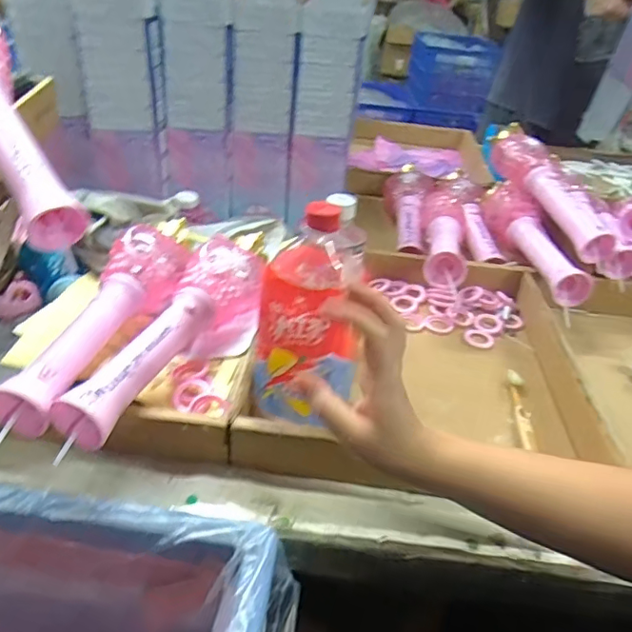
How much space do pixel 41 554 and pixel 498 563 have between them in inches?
14.67

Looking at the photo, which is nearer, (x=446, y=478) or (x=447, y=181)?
(x=446, y=478)

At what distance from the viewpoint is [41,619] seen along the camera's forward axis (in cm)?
48.4

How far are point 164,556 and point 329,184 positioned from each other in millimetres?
613

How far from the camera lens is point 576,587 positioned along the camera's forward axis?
1.435 ft

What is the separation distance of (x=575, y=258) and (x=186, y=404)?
0.567 metres

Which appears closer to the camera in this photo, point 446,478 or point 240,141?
point 446,478

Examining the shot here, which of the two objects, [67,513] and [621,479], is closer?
[621,479]

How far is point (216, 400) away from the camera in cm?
50.6

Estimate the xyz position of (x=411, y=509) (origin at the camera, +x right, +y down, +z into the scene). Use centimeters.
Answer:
(8.4, 17.1, 47.3)

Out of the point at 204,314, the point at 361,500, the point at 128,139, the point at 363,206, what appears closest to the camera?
the point at 361,500

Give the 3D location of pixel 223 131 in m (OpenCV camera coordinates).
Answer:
(-0.133, -0.264, 0.767)

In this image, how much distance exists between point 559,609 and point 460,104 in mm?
2594

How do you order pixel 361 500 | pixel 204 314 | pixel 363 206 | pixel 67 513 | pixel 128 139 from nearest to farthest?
1. pixel 67 513
2. pixel 361 500
3. pixel 204 314
4. pixel 128 139
5. pixel 363 206

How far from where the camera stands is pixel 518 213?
828 mm

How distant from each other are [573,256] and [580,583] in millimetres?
459

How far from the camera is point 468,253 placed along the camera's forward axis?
0.874 m

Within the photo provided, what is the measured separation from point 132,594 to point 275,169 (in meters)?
0.604

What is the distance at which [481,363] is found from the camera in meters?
0.637

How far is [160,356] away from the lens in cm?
48.0

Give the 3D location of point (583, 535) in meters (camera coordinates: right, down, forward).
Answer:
(0.181, 0.148, 0.362)

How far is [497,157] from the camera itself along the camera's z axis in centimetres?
90.4

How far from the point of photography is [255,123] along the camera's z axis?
0.772 m
